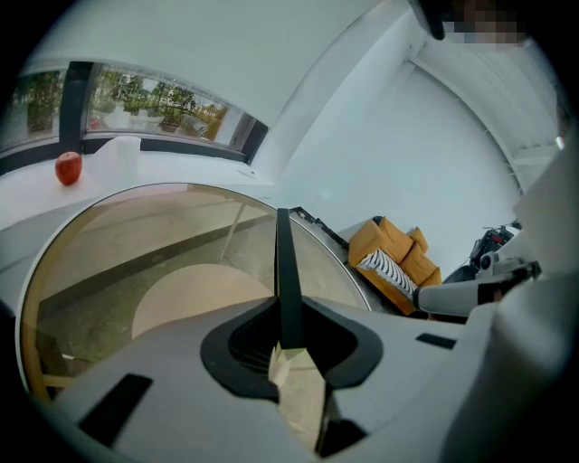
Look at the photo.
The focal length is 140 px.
Q: If you measured from the camera, would the point at (335, 122) or the point at (415, 223) be closer?
A: The point at (335, 122)
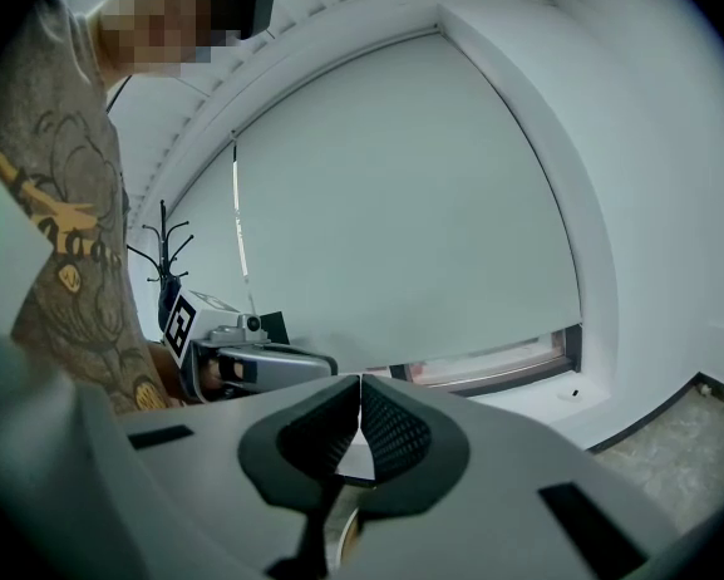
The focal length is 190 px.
Q: If you measured from the camera, would the point at (393, 445) or the point at (266, 259) be closer?
A: The point at (393, 445)
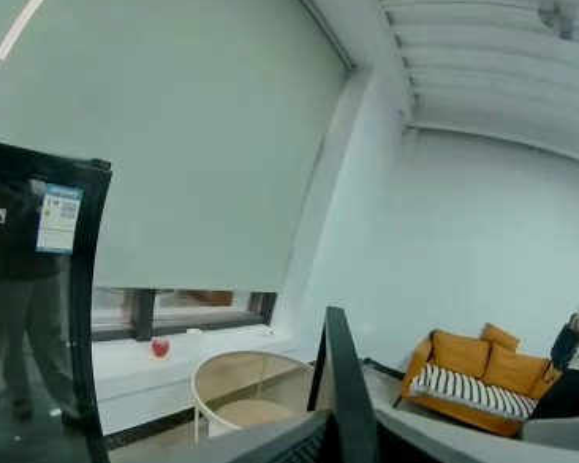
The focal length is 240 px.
Q: If you measured from the camera, would the point at (217, 127) or the point at (442, 316) be closer?
A: The point at (217, 127)
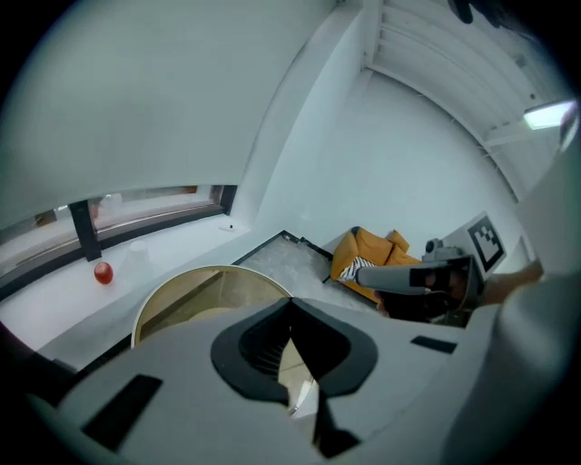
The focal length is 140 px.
Q: If you measured from the camera, would the point at (288, 292) or the point at (404, 165) be closer?
A: The point at (288, 292)
